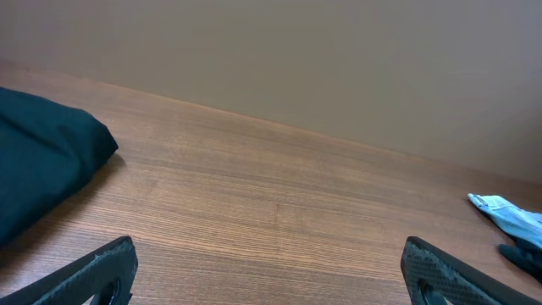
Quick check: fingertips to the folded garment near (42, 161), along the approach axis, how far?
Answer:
17.6 cm
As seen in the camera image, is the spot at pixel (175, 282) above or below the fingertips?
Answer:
below
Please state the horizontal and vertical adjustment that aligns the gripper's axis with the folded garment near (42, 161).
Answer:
23.5 cm to the left, 5.8 cm down
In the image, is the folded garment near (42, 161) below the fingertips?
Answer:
no
